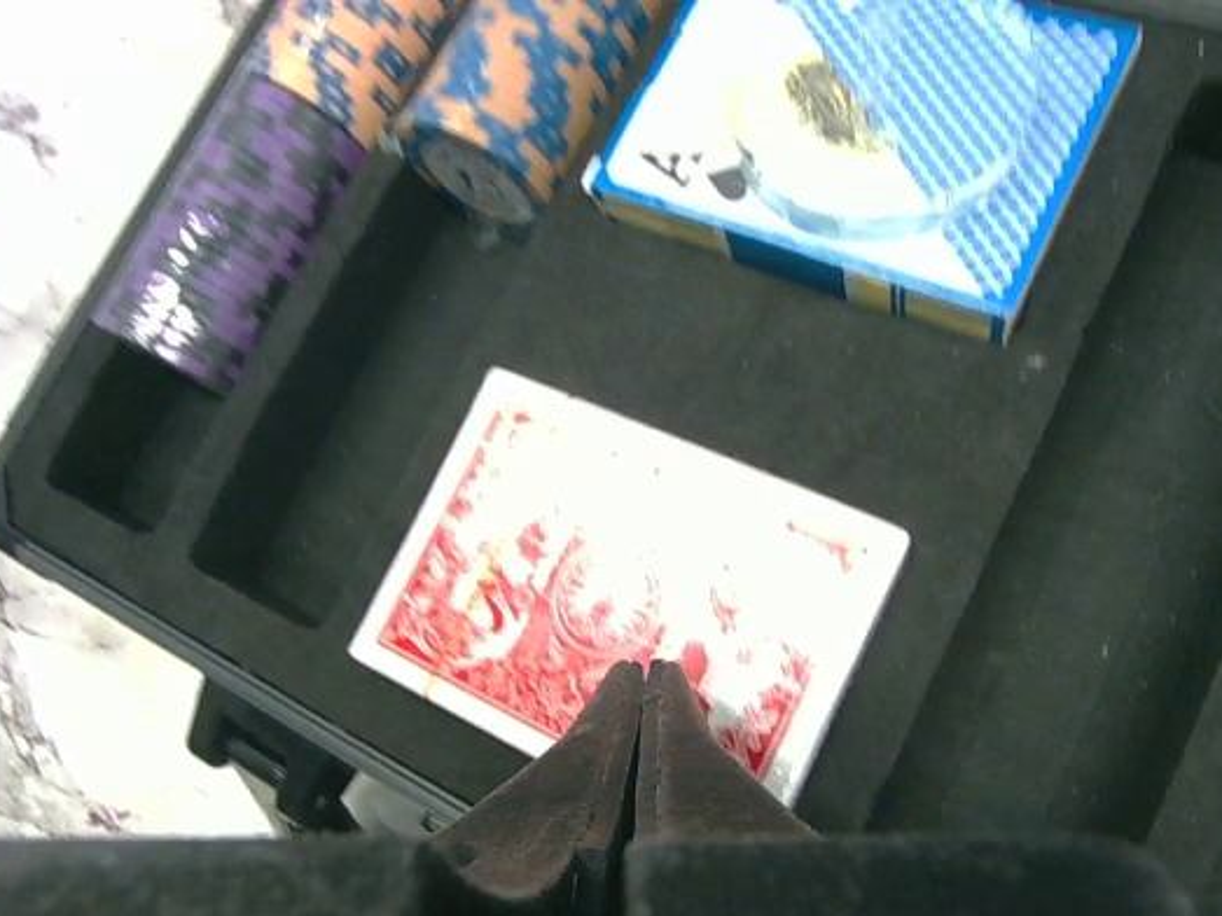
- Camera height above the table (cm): 22.4
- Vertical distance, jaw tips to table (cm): 8.0
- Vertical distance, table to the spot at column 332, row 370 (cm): 4.6
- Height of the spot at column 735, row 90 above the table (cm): 6.5
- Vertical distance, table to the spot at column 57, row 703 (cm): 0.0
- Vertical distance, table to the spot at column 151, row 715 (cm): 0.0
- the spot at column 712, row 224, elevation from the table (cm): 6.3
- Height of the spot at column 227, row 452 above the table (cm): 5.8
